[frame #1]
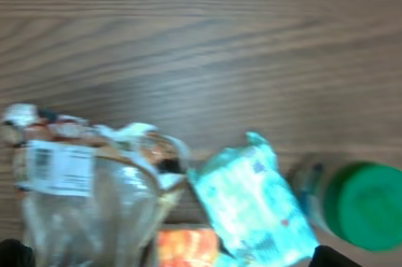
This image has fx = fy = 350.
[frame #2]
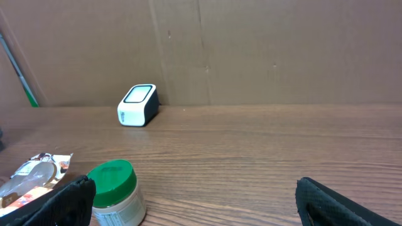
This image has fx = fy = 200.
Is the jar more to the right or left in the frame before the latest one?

Right.

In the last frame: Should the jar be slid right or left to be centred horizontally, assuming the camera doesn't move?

Right.

